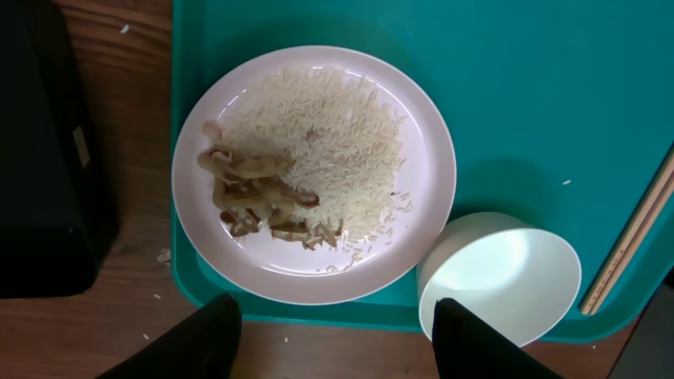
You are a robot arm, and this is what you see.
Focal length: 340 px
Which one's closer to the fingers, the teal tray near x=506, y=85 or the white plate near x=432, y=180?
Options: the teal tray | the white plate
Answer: the white plate
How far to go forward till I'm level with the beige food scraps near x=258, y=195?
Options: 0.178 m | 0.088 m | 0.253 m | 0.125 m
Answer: 0.125 m
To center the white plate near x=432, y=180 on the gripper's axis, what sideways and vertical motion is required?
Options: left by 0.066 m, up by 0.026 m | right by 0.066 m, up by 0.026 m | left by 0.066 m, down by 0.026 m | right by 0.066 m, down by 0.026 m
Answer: right by 0.066 m, down by 0.026 m
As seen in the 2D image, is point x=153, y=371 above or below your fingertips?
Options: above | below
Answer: below
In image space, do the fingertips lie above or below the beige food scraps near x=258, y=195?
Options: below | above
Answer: below
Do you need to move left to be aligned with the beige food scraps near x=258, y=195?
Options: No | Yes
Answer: Yes
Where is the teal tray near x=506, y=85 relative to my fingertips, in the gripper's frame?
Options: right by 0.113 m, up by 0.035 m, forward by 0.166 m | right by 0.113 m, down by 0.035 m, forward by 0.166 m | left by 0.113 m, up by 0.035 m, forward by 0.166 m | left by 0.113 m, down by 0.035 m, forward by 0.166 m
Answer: right by 0.113 m, up by 0.035 m, forward by 0.166 m
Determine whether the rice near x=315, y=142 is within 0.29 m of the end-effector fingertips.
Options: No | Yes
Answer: Yes
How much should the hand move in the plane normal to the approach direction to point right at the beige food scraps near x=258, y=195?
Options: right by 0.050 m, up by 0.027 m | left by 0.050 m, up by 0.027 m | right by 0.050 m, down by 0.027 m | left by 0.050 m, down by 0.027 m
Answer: left by 0.050 m, down by 0.027 m
